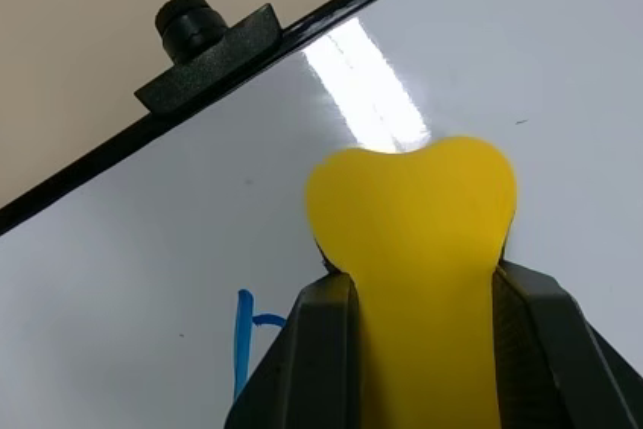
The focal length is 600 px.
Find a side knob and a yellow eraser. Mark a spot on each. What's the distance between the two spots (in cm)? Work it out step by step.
Side knob: at (198, 20), depth ≈ 10.7 cm
Yellow eraser: at (415, 326), depth ≈ 9.6 cm
Offset in the image plane ≈ 6.5 cm
Depth offset = 10.7 - 9.6 = 1.1 cm
Distance = √(offset in the image plane² + depth offset²) = √(6.5² + 1.1²) = 6.6 cm
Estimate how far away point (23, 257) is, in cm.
11.8
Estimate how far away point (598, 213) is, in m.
0.112
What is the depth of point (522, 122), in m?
0.115
